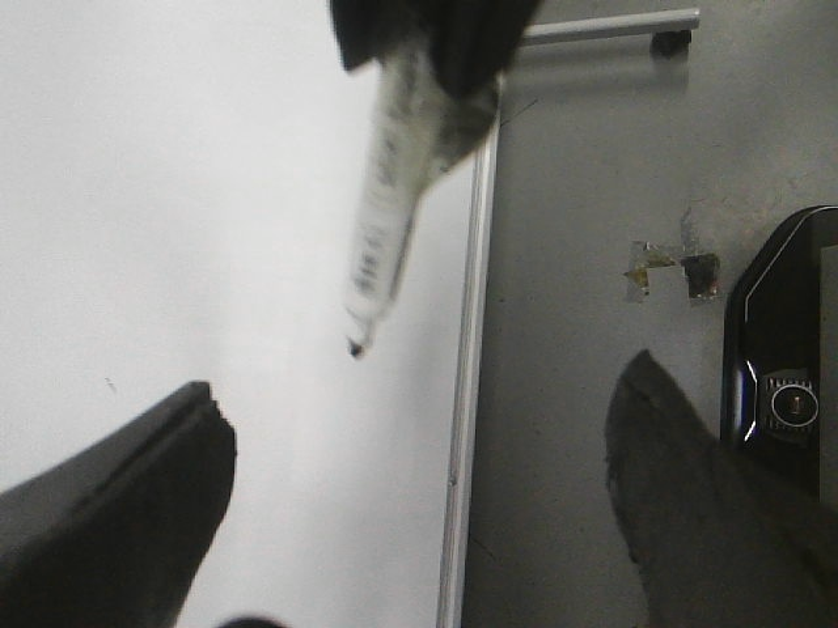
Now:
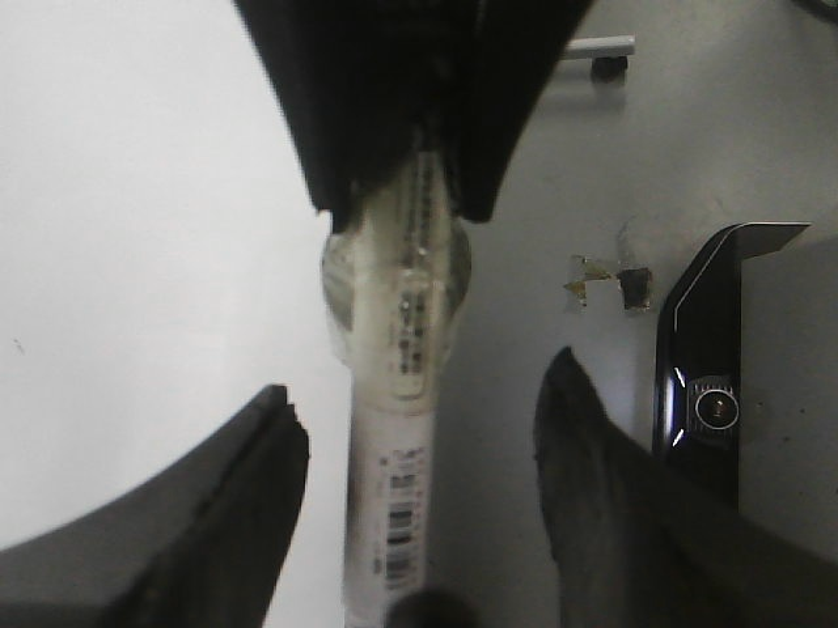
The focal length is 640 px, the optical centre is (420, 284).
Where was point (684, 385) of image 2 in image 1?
[755, 378]
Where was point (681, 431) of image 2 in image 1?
[752, 425]
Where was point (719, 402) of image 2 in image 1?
[797, 398]
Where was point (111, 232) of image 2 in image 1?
[195, 263]
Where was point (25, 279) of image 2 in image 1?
[113, 317]
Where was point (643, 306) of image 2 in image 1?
[710, 294]
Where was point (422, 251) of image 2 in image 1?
moved
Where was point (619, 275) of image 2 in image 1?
[684, 262]
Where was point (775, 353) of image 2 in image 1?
out of view
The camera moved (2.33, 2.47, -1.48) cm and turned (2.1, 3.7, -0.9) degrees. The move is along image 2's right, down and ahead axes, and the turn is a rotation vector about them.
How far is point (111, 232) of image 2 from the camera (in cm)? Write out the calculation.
In image 1: (195, 263)
Lens distortion: small
Without the rotation = (195, 263) rotated by (-2.1, -3.7, 0.9) degrees = (148, 282)
Disparity in y = 282 − 232 = 50 px
Pixels from centre = 282 − 284 = -2 px
Depth = (focal length × move down − pixels from centre × move ahead) ÷ disparity = (640 × 2.47 − (-2) × (-1.48)) ÷ 50 = (1580.8 − 2.96) ÷ 50 = 1577.84 ÷ 50 = 31.6 cm
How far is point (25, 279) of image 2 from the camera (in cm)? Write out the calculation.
In image 1: (113, 317)
Lens distortion: small
Without the rotation = (113, 317) rotated by (-2.1, -3.7, 0.9) degrees = (59, 337)
Disparity in y = 337 − 279 = 58 px
Pixels from centre = 337 − 284 = 53 px
Depth = (focal length × move down − pixels from centre × move ahead) ÷ disparity = (640 × 2.47 − 53 × (-1.48)) ÷ 58 = (1580.8 − (-78.44)) ÷ 58 = 1659.24 ÷ 58 = 28.6 cm
